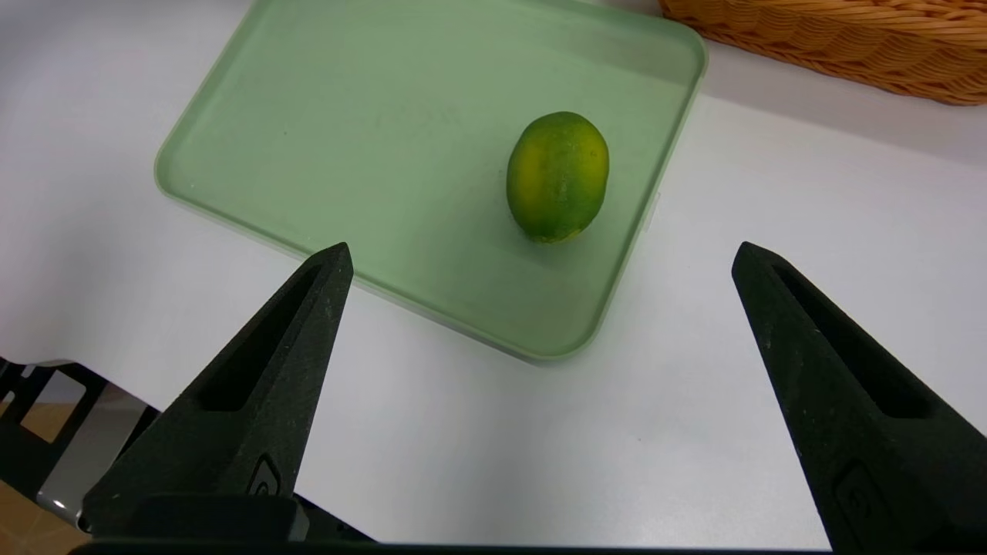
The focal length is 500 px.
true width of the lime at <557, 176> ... 0.061 m
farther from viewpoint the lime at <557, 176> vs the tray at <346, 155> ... The tray
